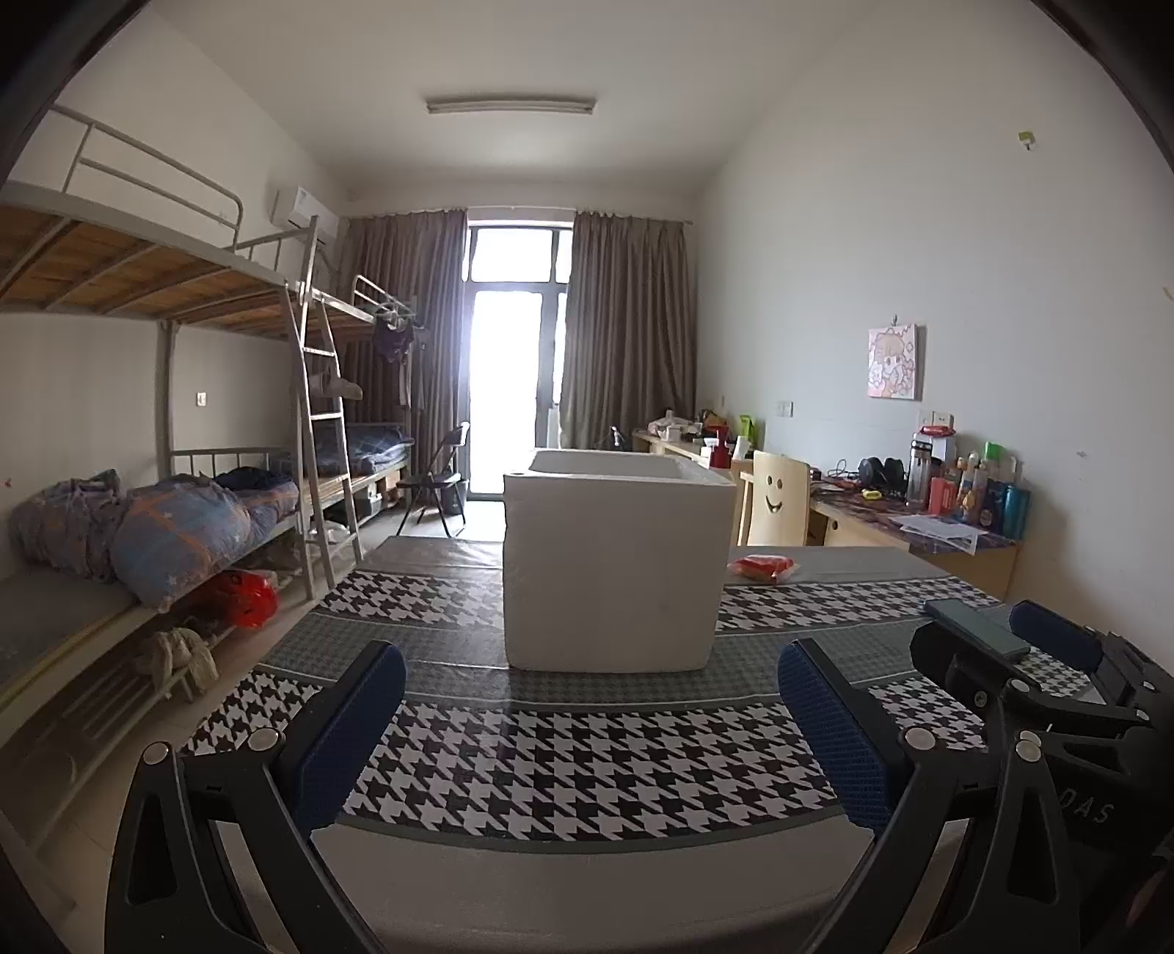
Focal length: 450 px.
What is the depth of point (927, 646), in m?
0.114
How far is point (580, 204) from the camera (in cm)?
346.4
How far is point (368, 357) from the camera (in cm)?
357.8
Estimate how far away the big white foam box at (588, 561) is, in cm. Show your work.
Actual span ≈ 16.8 cm
Edge pixels: (503, 559), (726, 565)
Apparent span = √((726 − 503)² + (565 − 559)²) = 223 px
Distance = focal length × actual span / apparent span = 450 × 16.8 / 223 = 33.9 cm
